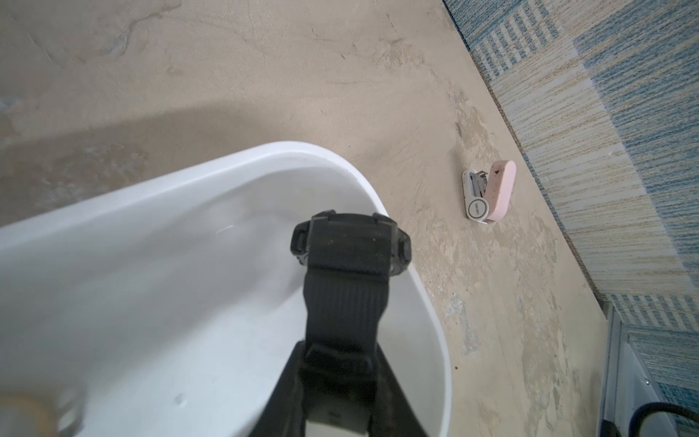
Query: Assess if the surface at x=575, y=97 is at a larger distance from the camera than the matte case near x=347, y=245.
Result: Yes
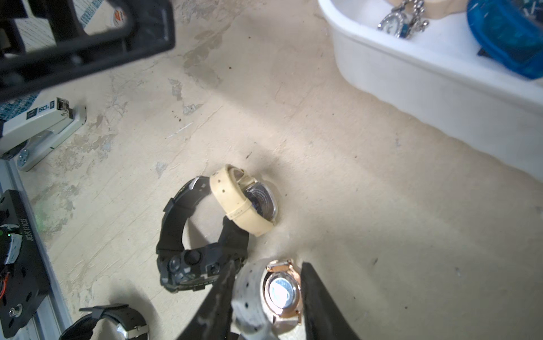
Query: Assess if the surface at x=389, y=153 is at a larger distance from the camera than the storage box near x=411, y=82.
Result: Yes
